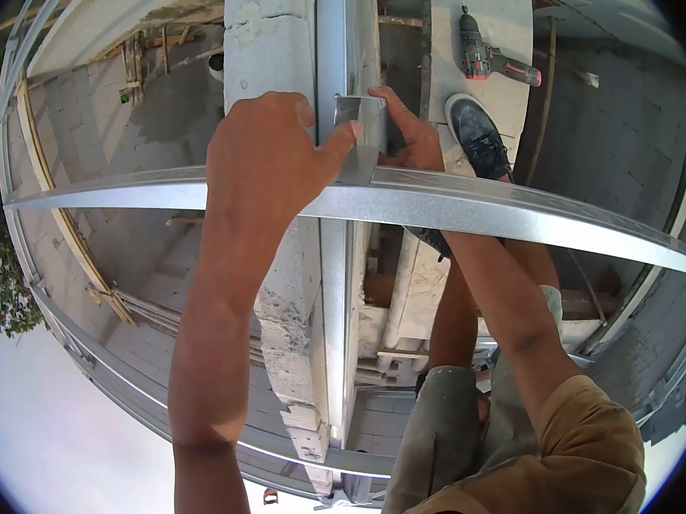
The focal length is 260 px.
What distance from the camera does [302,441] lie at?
1.729ft

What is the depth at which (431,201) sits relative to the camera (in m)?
0.21

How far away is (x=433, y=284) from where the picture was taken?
86.6 centimetres

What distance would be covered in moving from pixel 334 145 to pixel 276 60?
0.372 feet

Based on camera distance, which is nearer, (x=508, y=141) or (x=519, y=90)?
(x=519, y=90)

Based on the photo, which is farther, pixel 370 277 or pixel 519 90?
pixel 370 277

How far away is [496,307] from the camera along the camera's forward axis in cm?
27.3

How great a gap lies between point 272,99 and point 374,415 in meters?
2.02

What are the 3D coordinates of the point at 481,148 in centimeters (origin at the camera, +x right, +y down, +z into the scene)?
(30.6, -23.4, 48.4)

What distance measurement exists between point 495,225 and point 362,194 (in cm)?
12.5

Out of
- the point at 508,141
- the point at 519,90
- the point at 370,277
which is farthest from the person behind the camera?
the point at 370,277

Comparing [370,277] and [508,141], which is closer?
[508,141]

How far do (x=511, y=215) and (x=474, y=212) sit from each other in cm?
3.8

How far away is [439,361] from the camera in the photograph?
0.48 m

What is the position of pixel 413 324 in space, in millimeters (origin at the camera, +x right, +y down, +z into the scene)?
(300, 285, 1064)

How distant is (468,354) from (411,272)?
1.371 ft

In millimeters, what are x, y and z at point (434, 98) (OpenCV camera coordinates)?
(211, -356, 491)

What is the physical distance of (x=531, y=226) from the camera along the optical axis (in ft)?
0.65

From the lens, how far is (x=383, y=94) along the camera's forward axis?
240 millimetres

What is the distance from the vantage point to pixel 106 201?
0.857 feet

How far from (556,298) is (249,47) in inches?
20.75

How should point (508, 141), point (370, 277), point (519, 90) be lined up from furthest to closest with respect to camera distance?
1. point (370, 277)
2. point (508, 141)
3. point (519, 90)

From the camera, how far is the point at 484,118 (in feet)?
1.50
